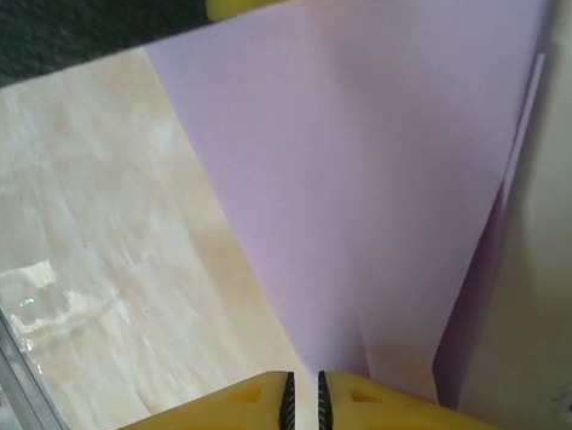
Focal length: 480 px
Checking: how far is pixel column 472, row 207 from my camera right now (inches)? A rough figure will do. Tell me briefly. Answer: From the viewpoint of this photo, pixel column 472, row 207 is 3 inches away.
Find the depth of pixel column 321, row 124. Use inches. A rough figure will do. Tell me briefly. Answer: The distance from the camera to pixel column 321, row 124 is 4 inches.
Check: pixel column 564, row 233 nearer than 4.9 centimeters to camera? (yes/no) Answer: no
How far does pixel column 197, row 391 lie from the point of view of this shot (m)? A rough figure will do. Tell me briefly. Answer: Measured from the camera, pixel column 197, row 391 is 0.14 meters away.
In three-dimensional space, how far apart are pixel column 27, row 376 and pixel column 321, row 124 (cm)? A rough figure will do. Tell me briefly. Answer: Measured point to point, pixel column 27, row 376 and pixel column 321, row 124 are 26 centimeters apart.
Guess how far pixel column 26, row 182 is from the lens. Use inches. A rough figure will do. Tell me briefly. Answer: The camera is separated from pixel column 26, row 182 by 8 inches.
